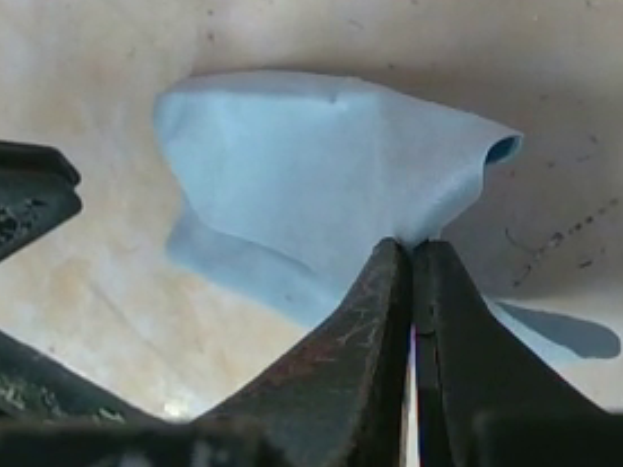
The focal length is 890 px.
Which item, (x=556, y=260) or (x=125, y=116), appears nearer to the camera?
(x=556, y=260)

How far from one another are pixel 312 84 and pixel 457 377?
12.4 centimetres

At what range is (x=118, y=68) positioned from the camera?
0.260 meters

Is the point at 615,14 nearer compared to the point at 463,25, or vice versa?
the point at 615,14

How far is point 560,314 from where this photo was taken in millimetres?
192

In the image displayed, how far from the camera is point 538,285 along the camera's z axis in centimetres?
19.4

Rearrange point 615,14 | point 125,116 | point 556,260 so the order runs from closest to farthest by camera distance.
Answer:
point 615,14 → point 556,260 → point 125,116

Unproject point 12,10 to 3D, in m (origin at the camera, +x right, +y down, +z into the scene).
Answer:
(-0.092, -0.070, 0.283)

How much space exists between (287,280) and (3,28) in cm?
13.4

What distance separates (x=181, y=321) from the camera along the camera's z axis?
26.7 centimetres

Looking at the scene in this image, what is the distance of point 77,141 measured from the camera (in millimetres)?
278

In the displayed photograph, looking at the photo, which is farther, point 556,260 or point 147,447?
point 556,260

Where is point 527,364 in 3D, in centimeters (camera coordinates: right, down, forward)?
(2.2, 1.3, 9.1)

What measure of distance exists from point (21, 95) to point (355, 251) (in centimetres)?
15.0

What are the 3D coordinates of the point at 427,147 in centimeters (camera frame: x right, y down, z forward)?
(2.0, -1.5, 14.8)

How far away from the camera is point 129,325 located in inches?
11.09

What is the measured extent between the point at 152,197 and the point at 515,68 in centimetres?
12.1

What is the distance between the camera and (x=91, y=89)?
269 mm

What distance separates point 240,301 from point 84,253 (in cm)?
6.3

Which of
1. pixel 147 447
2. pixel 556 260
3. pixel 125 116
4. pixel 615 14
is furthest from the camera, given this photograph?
pixel 125 116

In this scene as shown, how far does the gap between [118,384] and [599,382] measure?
15.7 cm

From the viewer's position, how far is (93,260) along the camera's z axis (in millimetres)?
285

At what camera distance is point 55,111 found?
0.281 metres
